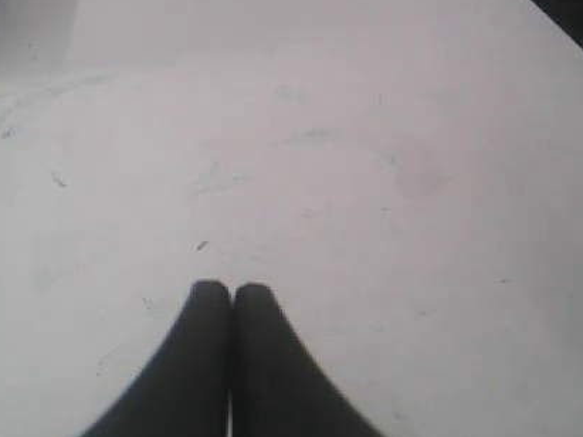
From the viewpoint of this photo, the surface at (155, 53) is 19.3 in away.
From the viewpoint of this photo, the surface at (568, 141) is 15.1 in away.
From the viewpoint of this photo, the surface at (390, 48) is 18.5 in away.
From the viewpoint of this photo, the surface at (29, 369) is 11.7 in away.
From the viewpoint of this photo, the surface at (264, 372) is 3.5 in away.
